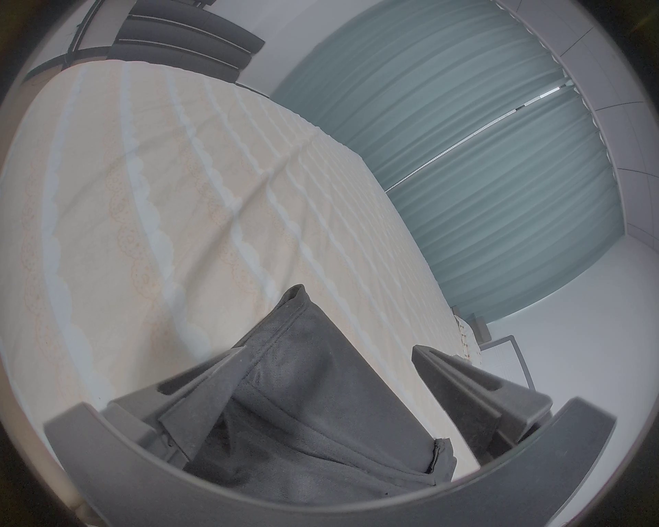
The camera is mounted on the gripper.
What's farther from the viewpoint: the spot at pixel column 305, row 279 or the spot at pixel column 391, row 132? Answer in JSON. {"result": "spot at pixel column 391, row 132"}
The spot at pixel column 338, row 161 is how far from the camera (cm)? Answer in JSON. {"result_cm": 56.9}
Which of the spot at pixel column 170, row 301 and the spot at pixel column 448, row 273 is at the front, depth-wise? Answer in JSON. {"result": "spot at pixel column 170, row 301"}
